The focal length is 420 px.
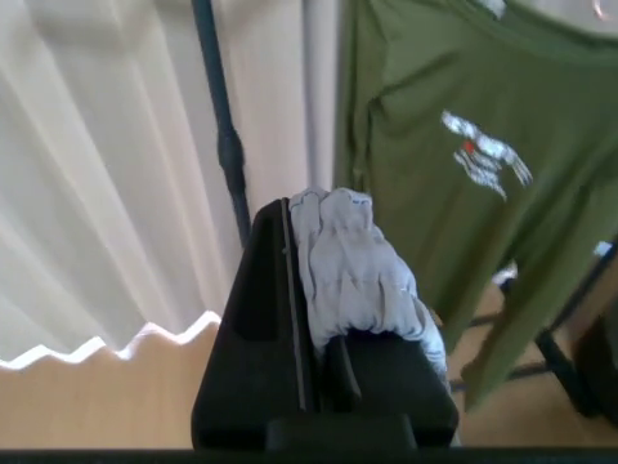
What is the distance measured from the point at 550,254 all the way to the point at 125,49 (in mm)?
655

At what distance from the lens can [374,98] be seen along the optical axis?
2.104ft

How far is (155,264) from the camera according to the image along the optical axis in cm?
97.0

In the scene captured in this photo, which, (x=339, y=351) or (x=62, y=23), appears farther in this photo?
(x=62, y=23)

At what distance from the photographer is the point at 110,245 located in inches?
37.85

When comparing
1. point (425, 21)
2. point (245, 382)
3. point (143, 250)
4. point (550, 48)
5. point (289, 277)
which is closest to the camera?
point (245, 382)

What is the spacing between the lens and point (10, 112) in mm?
650

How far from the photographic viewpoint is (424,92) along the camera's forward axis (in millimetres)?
572

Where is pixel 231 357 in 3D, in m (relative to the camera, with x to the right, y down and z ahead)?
(-0.016, 0.025, 0.082)

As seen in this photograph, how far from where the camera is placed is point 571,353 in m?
1.172

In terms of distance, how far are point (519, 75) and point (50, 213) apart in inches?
33.11

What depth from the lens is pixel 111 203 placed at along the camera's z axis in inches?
31.47

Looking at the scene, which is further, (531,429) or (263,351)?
(531,429)

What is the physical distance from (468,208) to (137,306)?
0.958 m

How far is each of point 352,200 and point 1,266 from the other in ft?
3.375

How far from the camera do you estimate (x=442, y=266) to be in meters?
0.689

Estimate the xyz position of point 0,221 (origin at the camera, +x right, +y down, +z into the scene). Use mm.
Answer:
(-608, -22, 768)

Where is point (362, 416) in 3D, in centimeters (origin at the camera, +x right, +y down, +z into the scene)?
(0.8, 2.9, 6.6)

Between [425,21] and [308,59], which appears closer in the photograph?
[425,21]

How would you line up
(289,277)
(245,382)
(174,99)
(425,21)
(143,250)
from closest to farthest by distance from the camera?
(245,382), (289,277), (425,21), (174,99), (143,250)

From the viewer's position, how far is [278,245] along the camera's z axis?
0.361ft

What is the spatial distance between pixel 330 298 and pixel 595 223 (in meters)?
0.469

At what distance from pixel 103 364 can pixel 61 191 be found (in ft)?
2.100
